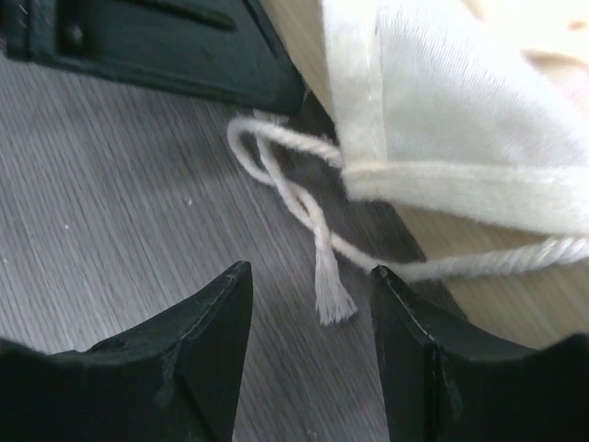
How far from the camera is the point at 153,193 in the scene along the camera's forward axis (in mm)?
190

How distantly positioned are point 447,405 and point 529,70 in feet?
0.204

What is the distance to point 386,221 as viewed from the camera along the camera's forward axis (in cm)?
20.6

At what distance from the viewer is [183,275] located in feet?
0.595

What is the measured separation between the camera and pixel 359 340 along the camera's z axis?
18.5cm

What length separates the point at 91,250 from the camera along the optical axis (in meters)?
0.178

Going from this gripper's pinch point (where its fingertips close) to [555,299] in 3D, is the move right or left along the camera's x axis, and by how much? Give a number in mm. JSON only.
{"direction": "right", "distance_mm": 53}

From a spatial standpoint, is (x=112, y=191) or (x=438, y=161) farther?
(x=112, y=191)

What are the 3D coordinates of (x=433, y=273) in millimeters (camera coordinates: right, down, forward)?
(42, 16, 117)

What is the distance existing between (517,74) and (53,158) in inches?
7.47

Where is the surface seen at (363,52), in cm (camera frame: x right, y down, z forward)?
(1.4, -3.3, 7.7)

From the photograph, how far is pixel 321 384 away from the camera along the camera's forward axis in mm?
177

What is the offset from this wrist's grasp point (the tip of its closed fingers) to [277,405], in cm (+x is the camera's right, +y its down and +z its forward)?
(-1.3, 6.0, 2.2)

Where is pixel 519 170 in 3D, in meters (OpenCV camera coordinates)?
(0.045, -0.010, 0.077)

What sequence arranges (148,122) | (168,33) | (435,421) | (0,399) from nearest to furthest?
(0,399) < (435,421) < (168,33) < (148,122)

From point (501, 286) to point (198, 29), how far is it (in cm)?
11.2

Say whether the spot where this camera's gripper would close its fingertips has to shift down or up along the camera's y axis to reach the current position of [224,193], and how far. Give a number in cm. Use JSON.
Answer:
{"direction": "up", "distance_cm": 3.3}

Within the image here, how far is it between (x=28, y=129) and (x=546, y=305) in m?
0.216

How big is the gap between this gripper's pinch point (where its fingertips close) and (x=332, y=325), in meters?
0.048

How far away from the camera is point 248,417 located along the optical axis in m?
0.168

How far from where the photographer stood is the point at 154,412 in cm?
6.2

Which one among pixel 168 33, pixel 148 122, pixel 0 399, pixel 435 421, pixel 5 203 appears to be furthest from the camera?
pixel 148 122

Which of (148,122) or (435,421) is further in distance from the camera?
(148,122)

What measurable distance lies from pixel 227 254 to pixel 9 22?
0.117m

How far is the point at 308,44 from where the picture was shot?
12.5 centimetres

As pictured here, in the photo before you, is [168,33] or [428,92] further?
[168,33]

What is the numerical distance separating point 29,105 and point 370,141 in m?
0.179
